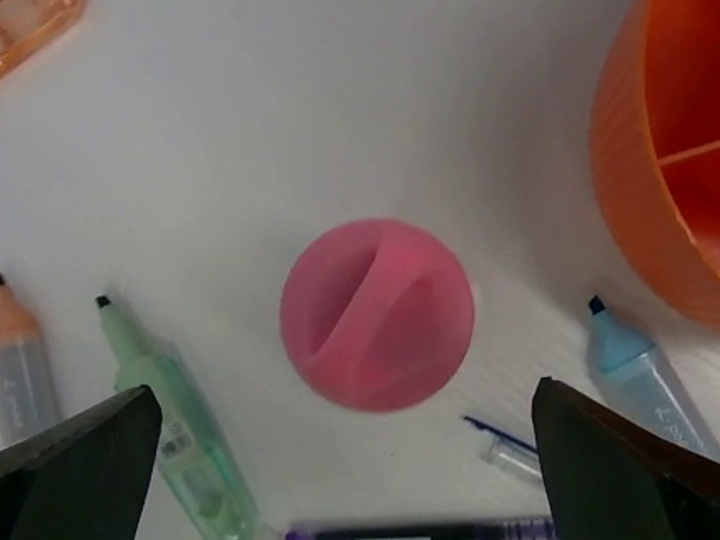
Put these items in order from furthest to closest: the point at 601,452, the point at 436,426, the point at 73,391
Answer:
the point at 73,391, the point at 436,426, the point at 601,452

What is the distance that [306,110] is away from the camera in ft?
0.882

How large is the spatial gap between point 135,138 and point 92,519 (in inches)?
7.90

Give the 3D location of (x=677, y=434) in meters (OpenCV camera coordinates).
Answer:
(0.115, 0.060, 0.232)

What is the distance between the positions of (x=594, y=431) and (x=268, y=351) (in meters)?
0.177

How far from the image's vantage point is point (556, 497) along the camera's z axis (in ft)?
0.419

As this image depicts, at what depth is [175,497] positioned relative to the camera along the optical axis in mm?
269

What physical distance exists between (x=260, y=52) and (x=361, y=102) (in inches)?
1.86

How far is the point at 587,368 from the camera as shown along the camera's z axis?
0.817 feet

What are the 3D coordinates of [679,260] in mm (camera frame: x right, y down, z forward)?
(86, -3, 176)

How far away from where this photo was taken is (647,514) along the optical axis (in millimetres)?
85

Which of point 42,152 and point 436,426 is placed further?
point 42,152

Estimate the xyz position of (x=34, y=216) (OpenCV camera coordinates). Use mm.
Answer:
(-140, -23, 284)

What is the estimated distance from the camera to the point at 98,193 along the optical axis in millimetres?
280

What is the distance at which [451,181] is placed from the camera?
259 mm

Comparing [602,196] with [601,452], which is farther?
[602,196]

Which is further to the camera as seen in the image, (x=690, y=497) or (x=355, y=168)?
(x=355, y=168)

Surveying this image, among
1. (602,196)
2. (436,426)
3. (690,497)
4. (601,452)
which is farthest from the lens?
(436,426)

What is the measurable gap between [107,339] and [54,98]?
0.346ft

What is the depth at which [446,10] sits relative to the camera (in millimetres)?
263

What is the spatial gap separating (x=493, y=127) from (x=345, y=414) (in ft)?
0.417

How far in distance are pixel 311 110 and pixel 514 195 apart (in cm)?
8.7

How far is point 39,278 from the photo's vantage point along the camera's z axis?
0.282 meters
